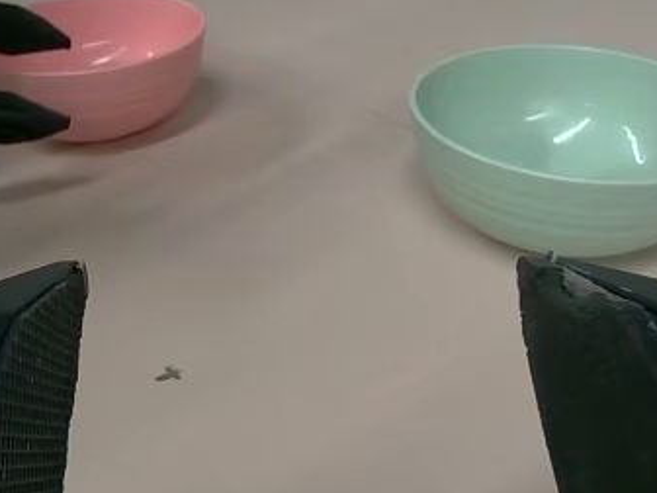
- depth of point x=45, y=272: 9.2 centimeters
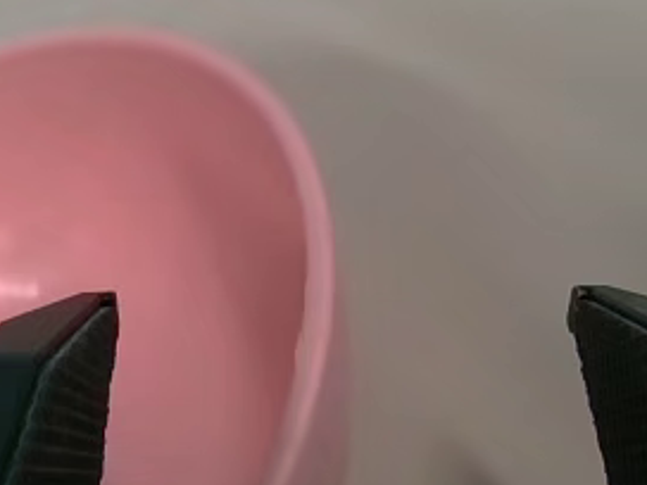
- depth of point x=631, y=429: 9.1 centimeters
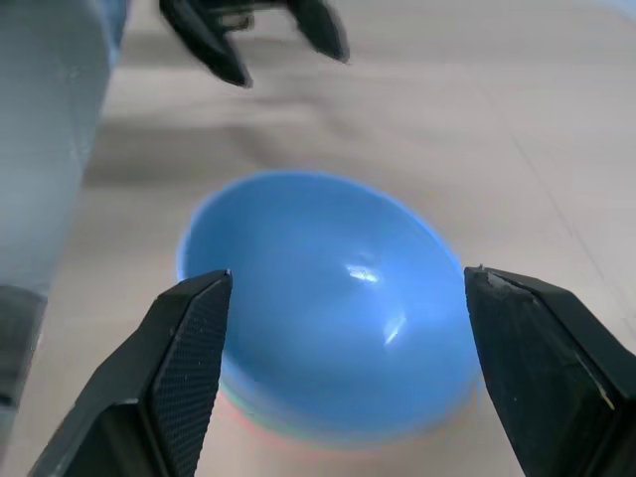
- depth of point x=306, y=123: 34.7 centimeters
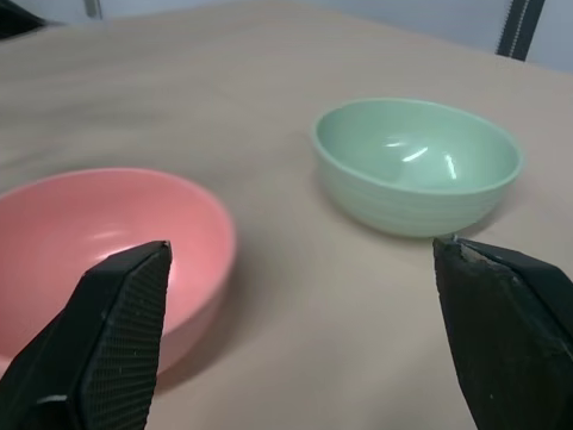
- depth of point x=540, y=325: 6.7 centimeters
